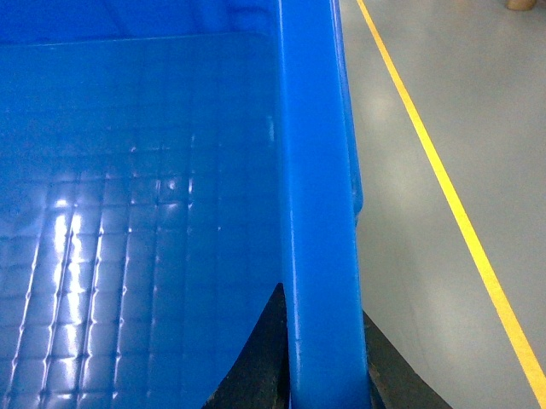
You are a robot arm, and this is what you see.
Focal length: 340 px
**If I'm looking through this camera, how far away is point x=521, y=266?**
around 1.210 metres

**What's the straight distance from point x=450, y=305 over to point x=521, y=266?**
around 0.287 metres

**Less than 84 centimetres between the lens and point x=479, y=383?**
nope

